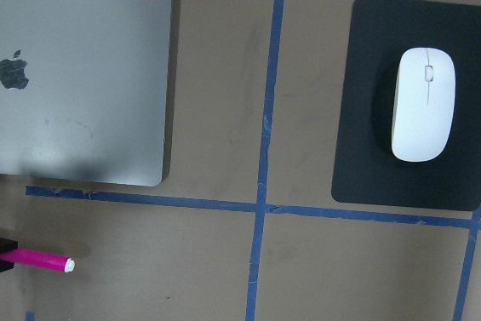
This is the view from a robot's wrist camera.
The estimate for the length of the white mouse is 4.4 inches.
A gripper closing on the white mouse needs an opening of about 2.4 inches.
